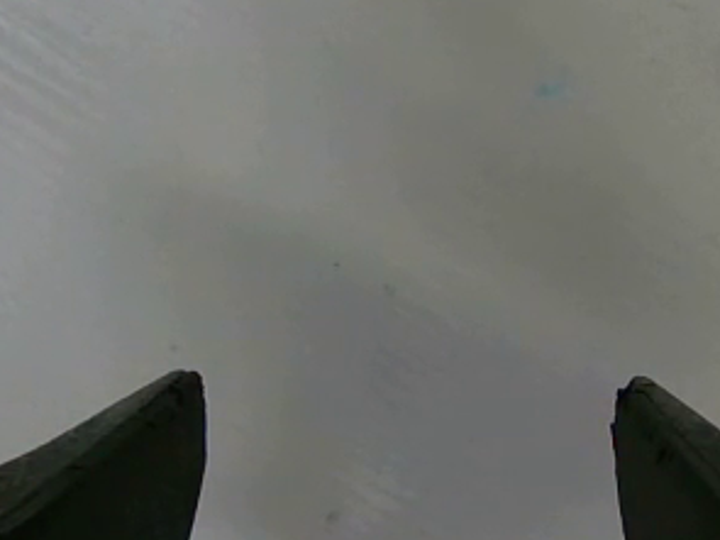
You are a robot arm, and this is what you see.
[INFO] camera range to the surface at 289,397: 23.5 centimetres.
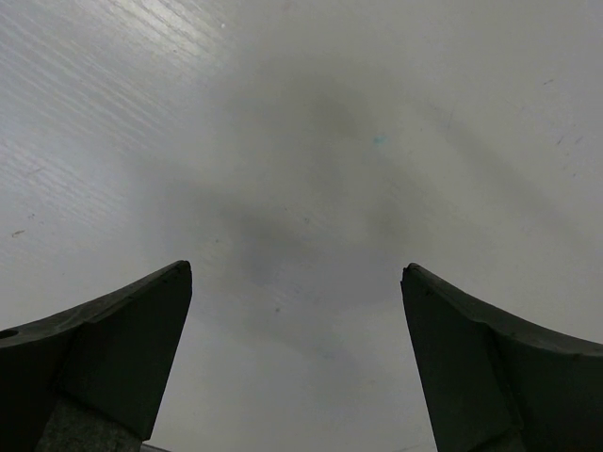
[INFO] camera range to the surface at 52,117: 17.0 centimetres.
